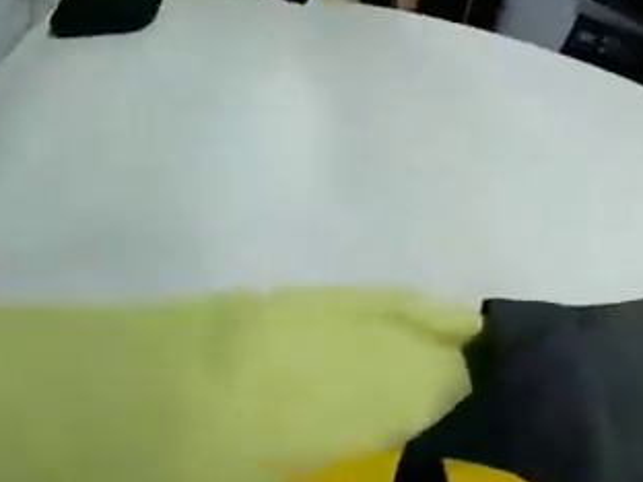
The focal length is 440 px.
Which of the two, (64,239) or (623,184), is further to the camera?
(623,184)

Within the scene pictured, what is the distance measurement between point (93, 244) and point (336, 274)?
9.6 cm

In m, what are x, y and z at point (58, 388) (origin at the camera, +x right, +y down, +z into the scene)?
(-0.085, 0.043, 0.113)

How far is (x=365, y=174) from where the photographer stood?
0.21 m

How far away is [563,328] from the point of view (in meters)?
0.14

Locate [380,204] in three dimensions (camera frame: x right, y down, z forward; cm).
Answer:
(2.6, -1.6, 19.2)

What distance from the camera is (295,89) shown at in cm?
25.3

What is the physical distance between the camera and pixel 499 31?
6.465 feet

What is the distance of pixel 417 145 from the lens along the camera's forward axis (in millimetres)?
231

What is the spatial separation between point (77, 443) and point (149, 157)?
130mm

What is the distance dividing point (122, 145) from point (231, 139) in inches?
2.19

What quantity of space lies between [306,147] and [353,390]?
12.7cm

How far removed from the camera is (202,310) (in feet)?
0.46

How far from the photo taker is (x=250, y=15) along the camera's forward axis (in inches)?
13.19

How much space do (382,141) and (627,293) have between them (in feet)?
0.50

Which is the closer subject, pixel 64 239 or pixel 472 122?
pixel 64 239

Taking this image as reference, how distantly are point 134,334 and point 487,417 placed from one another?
0.11m

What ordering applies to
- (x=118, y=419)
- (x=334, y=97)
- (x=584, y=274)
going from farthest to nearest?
1. (x=334, y=97)
2. (x=584, y=274)
3. (x=118, y=419)

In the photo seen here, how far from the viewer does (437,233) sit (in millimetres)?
185

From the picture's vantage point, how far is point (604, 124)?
1.075ft

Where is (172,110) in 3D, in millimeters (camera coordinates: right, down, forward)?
(-83, -70, 220)

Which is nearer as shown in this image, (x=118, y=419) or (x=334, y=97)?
(x=118, y=419)

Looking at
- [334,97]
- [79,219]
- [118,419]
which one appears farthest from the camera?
[334,97]
